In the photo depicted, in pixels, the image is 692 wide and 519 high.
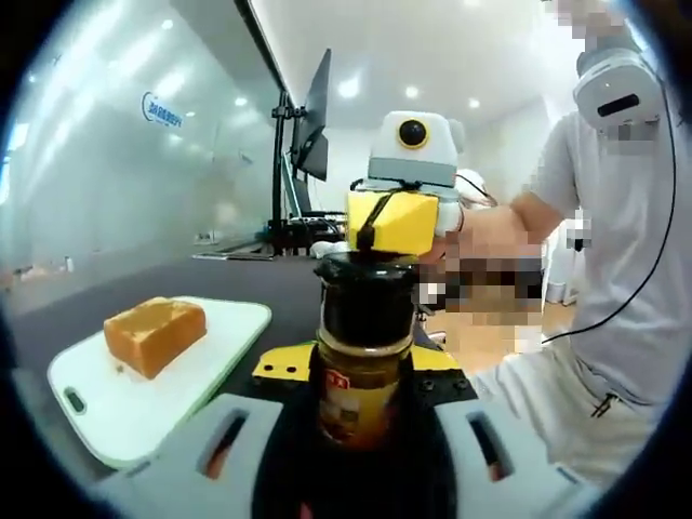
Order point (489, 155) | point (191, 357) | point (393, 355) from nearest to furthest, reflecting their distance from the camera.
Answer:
point (393, 355), point (191, 357), point (489, 155)

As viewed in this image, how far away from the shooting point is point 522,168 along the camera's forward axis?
2274 mm

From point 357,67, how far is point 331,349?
2.472 m

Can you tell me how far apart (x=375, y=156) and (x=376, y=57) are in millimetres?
2202

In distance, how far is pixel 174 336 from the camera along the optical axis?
5.91 inches

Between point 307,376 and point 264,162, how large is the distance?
6.266 feet

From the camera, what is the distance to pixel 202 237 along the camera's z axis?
0.892 meters

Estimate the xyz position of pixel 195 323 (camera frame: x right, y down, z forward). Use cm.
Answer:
(-16.1, 7.6, 18.5)

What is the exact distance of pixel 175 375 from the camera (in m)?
0.121

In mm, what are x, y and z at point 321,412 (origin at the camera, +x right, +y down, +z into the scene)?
(-14, 75, 86)

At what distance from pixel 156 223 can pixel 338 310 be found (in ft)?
2.755

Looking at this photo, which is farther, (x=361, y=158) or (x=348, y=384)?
(x=361, y=158)

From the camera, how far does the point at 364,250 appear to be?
0.284 ft

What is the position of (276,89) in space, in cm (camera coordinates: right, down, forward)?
(-72.5, -153.4, 170.1)

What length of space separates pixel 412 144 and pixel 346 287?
0.154 m

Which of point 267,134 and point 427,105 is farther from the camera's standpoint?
point 427,105

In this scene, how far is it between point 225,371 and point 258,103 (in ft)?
6.013

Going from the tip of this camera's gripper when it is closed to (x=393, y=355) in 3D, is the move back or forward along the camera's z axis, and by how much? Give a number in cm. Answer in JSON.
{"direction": "back", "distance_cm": 4.7}

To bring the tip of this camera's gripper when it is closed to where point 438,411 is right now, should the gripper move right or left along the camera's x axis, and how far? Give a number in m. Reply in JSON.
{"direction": "right", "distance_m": 0.030}

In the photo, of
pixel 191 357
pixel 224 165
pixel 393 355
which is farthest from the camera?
pixel 224 165

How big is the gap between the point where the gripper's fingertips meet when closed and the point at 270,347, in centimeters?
11.6

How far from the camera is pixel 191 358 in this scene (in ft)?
0.496

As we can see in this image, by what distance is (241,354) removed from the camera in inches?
6.97

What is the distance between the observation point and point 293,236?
3.034 ft

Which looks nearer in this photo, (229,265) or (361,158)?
(229,265)

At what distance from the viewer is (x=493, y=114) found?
2.284 meters

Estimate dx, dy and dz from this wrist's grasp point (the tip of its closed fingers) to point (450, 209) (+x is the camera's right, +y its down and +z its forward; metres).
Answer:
(0.066, -0.077, 0.013)
